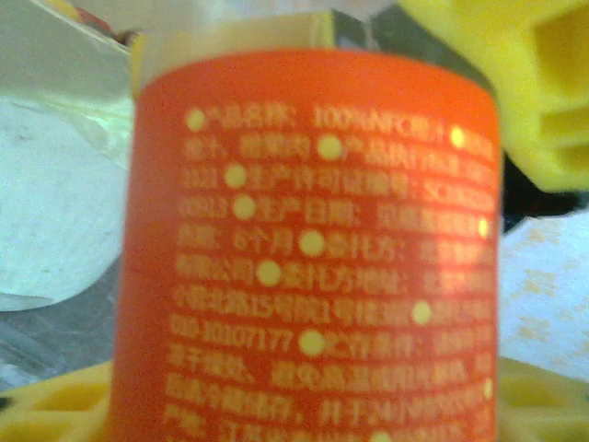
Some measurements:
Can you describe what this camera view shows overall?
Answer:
A red-orange label covered in Chinese text and pale yellow dots fills the middle of the view, wrapped around a rounded container. Yellow gripper parts show at the right and in the lower corners. Behind it are a pale rounded shape on the left and a light patterned surface on the right.
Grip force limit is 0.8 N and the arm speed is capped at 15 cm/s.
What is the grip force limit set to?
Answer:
The grip force limit is 0.8 N.
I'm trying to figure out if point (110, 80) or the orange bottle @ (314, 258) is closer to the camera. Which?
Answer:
Measured from the camera, the closer of point (110, 80) and the orange bottle @ (314, 258) is the orange bottle @ (314, 258).
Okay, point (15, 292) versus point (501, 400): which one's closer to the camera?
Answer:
Of point (15, 292) and point (501, 400), the camera is closer to point (501, 400).
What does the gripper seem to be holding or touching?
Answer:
It seems to have a rounded container with a red-orange label between its yellow fingers.
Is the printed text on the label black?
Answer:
No, it's pale yellow.
